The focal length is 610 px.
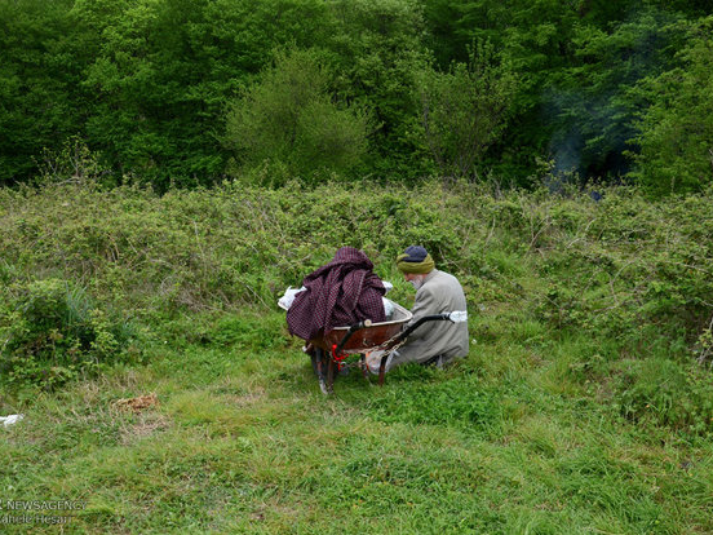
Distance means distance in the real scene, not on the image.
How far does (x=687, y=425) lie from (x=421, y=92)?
18.7 metres

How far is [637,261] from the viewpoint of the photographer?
627 centimetres

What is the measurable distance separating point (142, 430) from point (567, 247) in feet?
19.6

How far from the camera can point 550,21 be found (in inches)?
1191

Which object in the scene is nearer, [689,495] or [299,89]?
[689,495]

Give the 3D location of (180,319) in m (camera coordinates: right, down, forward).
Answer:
(-2.13, 0.63, 7.32)

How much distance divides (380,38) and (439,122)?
479 inches

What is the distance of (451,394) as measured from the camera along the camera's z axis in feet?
17.7

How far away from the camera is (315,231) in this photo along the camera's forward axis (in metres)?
9.18

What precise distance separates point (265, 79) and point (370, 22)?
9214 mm

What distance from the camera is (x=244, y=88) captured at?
88.3 ft

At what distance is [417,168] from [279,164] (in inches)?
455

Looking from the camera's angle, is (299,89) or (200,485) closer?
(200,485)

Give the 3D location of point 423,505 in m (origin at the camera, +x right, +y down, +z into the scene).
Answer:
(0.42, 1.52, 3.89)

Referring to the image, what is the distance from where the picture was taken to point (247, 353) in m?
6.69

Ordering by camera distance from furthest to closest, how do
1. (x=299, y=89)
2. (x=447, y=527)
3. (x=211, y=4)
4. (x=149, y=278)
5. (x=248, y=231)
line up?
(x=211, y=4) > (x=299, y=89) > (x=248, y=231) > (x=149, y=278) > (x=447, y=527)

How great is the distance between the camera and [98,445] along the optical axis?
15.5 ft

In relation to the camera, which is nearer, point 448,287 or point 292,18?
point 448,287

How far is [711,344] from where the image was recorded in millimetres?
5343

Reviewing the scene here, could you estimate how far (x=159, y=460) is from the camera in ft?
14.4

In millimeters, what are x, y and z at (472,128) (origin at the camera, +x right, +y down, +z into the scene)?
(3936, -4734, 20895)

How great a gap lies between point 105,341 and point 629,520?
4.87 metres

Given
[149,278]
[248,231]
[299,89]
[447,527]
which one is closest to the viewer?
[447,527]
